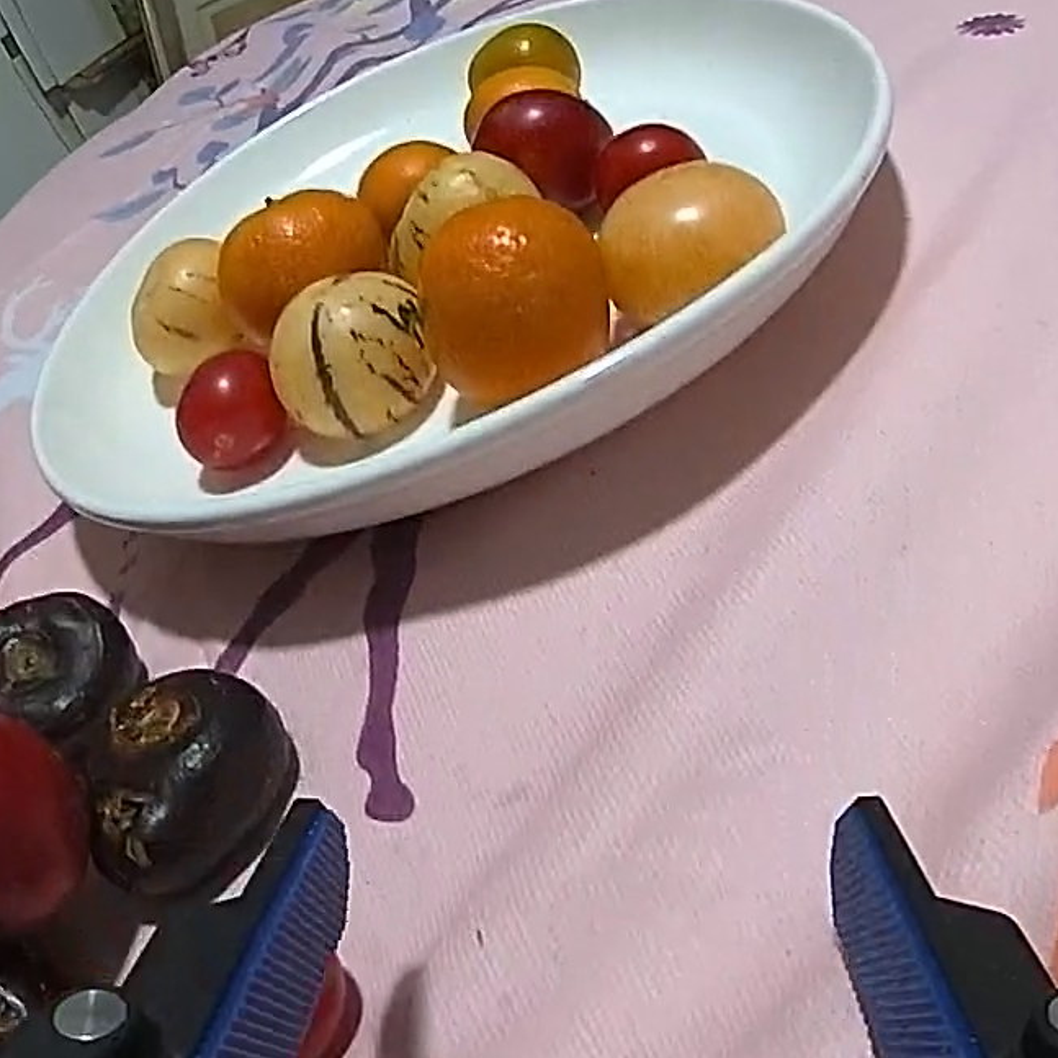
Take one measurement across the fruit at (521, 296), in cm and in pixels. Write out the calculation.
True size ~ 3.6 cm
Opposite edges: (423, 319), (602, 278)
Size in pixels = sqrt((602 - 423)**2 + (319 - 278)**2) = 184 px
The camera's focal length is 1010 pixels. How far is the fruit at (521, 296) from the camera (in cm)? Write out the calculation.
Depth = focal length * true size / size in pixels = 1010 * 3.6 / 184 = 19.8 cm
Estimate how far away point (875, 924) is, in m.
0.100
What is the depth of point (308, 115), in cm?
34.9
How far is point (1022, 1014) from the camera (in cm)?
7.7
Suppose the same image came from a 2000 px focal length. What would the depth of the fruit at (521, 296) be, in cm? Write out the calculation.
Depth = focal length * true size / size in pixels = 2000 * 3.6 / 184 = 39.1 cm
